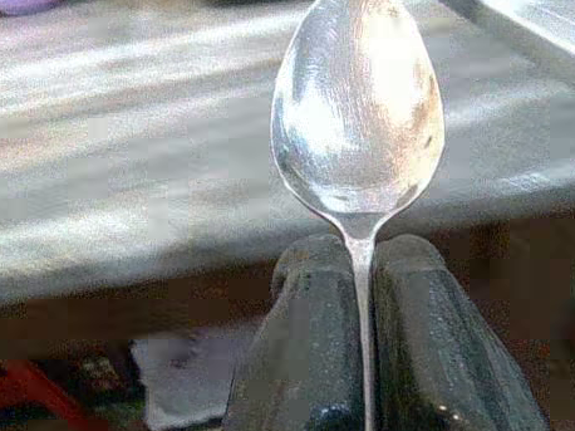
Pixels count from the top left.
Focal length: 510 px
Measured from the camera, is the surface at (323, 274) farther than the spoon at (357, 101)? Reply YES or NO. NO
